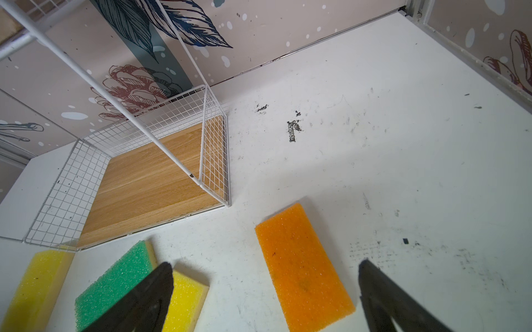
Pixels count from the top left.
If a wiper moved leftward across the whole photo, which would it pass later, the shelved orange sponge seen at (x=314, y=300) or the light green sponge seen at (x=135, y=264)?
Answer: the light green sponge
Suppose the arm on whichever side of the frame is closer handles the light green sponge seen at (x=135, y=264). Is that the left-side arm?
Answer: yes
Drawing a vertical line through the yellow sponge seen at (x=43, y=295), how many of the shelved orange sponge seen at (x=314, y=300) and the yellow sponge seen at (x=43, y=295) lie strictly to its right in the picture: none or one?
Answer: one
